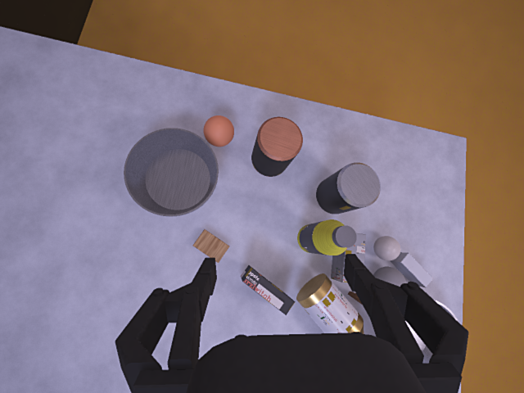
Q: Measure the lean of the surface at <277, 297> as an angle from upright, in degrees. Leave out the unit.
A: 90
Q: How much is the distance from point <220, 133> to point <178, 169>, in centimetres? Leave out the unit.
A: 10.5
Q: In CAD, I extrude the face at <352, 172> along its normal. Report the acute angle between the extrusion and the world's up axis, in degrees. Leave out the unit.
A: 0
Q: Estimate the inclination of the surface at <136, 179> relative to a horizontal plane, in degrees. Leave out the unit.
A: 73
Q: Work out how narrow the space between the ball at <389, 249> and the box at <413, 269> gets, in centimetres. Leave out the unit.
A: 0.7
